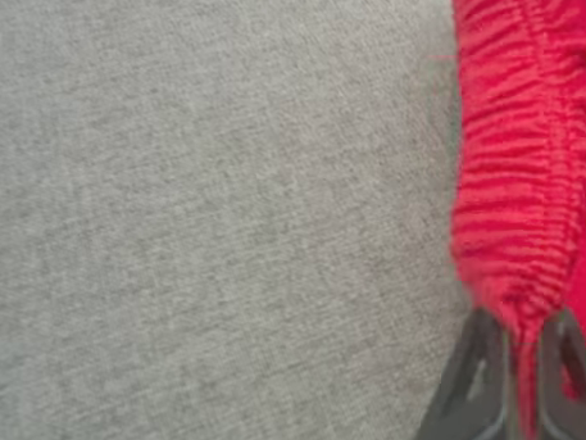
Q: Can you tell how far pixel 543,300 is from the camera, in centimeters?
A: Roughly 8.9 centimeters.
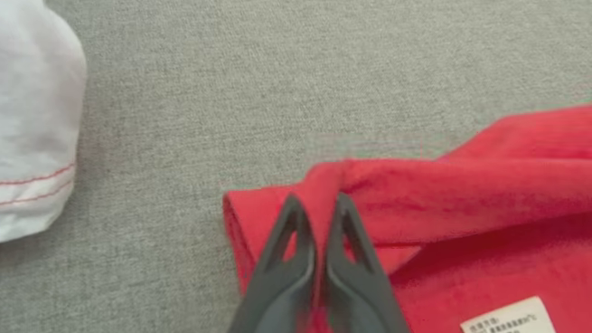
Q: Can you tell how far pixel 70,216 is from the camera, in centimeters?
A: Roughly 14.7 centimeters.
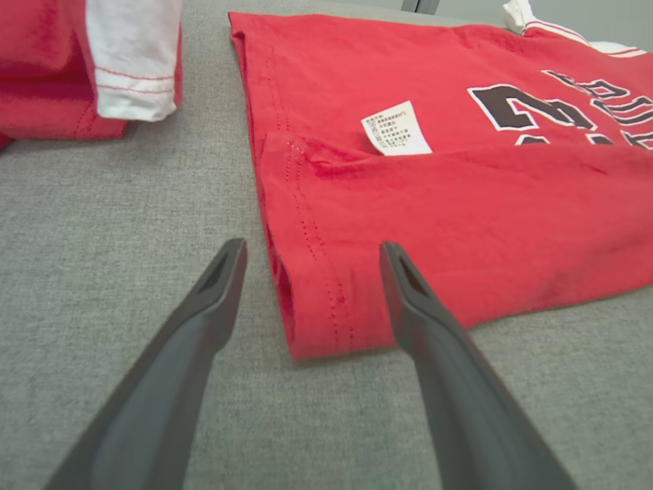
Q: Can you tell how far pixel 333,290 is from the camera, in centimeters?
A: Roughly 11.5 centimeters.
